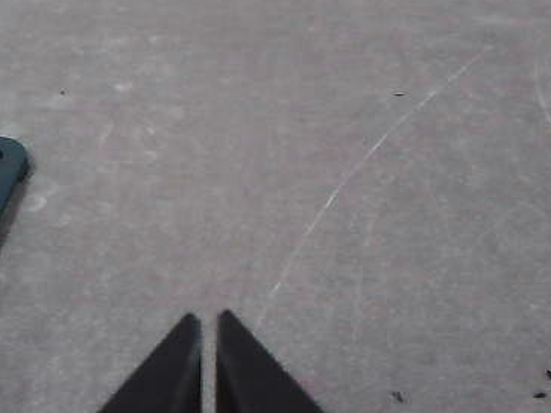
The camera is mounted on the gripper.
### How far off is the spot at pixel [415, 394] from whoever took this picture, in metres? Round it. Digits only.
0.26

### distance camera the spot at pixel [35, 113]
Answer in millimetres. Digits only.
416

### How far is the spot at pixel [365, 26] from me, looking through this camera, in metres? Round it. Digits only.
0.56

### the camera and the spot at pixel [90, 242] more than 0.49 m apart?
No

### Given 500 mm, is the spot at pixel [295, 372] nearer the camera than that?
Yes

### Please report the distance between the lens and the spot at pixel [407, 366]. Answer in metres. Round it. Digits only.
0.27

